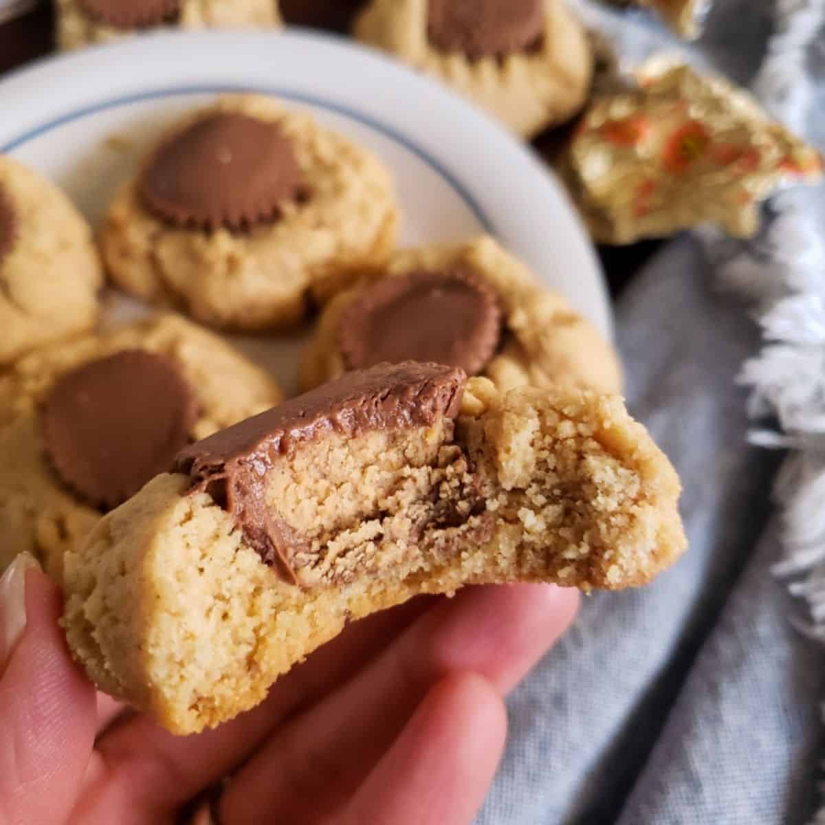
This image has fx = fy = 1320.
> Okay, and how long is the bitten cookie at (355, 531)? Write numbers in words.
Five centimetres.
